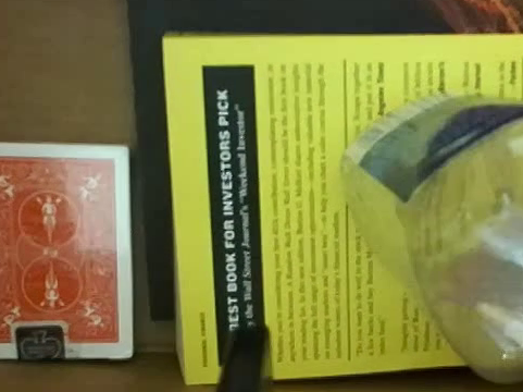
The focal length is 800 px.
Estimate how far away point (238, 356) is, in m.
0.14
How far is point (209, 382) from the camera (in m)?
0.33
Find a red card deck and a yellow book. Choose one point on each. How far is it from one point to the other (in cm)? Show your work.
Red card deck: pixel (46, 188), depth ≈ 32.7 cm
Yellow book: pixel (277, 96), depth ≈ 30.9 cm
Offset across the image ≈ 10.2 cm
Depth offset = 32.7 - 30.9 = 1.8 cm
Straight-line distance = sqrt(offset across the image^2 + depth offset^2) = sqrt(10.2^2 + 1.8^2) = 10.4 cm
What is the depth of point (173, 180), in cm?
30.9
